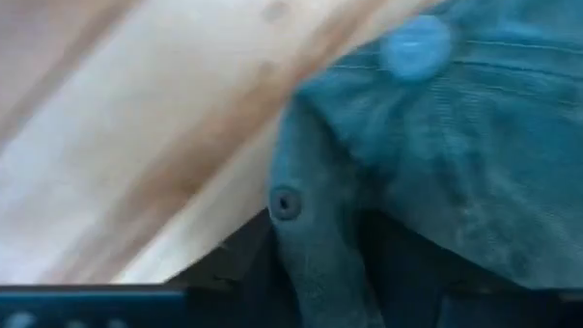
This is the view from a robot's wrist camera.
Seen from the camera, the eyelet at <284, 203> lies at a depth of 0.08 m.
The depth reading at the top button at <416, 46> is 0.09 m.
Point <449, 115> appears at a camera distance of 0.09 m.
